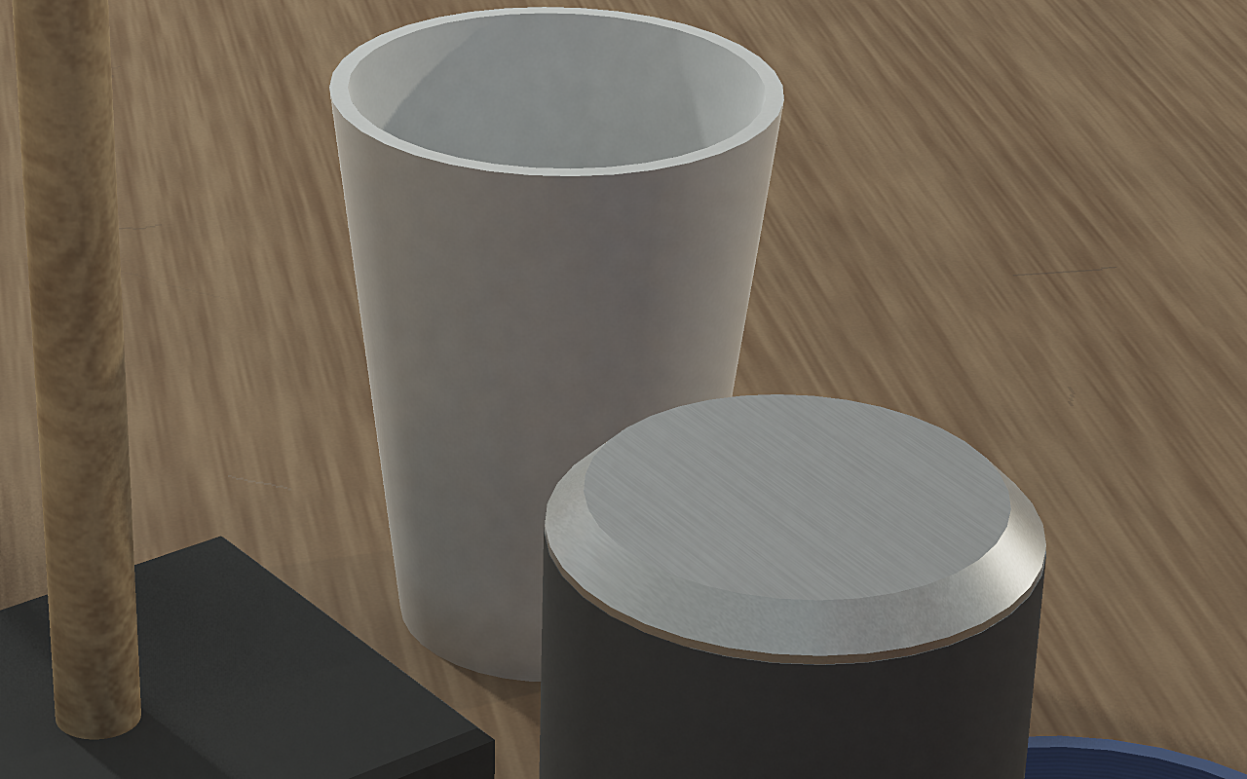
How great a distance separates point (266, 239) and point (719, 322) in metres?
0.207

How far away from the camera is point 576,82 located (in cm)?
57.7

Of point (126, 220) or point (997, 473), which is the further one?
point (126, 220)

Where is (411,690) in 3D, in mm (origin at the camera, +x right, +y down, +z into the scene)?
(-34, 49, 532)

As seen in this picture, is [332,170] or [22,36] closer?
[22,36]

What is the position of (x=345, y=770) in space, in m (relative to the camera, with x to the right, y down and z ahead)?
(-0.043, 0.059, 0.511)

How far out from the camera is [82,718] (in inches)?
20.30

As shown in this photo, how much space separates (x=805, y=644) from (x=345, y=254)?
40.3 cm

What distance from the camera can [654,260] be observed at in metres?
0.522

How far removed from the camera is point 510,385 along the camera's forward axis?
0.531 metres

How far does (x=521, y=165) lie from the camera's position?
0.582 meters

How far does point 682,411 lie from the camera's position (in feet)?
1.191

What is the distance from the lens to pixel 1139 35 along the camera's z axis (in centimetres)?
85.1

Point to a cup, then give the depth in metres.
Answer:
(538,276), 0.519 metres

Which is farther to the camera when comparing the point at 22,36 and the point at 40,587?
the point at 40,587

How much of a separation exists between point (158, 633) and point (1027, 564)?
0.782 ft

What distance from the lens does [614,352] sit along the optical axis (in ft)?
1.736

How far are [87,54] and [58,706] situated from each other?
0.111m
